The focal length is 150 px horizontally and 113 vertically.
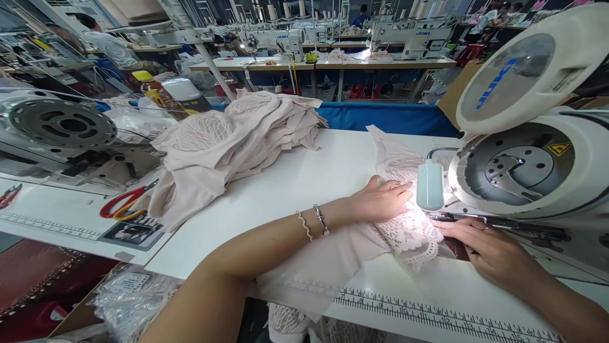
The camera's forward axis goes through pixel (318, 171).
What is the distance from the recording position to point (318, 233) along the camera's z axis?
22.4cm

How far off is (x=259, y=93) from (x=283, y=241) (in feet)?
1.407

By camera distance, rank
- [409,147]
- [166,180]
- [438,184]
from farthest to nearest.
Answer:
1. [409,147]
2. [166,180]
3. [438,184]

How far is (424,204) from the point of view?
18.5 cm

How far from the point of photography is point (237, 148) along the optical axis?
0.286m

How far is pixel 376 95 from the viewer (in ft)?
6.715

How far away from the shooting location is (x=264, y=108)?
1.076ft

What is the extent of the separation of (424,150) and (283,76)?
1.646 m

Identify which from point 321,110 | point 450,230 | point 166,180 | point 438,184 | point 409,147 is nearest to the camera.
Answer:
point 438,184

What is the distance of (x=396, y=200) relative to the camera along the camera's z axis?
0.276 metres

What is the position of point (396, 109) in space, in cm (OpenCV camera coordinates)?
(32.8, -34.9, 63.3)

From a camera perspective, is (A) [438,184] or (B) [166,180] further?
(B) [166,180]

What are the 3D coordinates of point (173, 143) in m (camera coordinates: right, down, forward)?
(-0.284, -0.072, 0.292)

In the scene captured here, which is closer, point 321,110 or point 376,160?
point 376,160

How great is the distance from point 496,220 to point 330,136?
0.414 m

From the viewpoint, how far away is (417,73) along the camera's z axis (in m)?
1.433

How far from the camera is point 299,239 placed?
214 millimetres

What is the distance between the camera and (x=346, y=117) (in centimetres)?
70.8

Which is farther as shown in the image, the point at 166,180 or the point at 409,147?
the point at 409,147

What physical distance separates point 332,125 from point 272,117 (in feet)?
1.503

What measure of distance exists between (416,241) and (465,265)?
94mm

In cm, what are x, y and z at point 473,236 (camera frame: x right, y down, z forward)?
(22.1, 12.3, 21.4)

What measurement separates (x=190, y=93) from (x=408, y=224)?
1.995ft
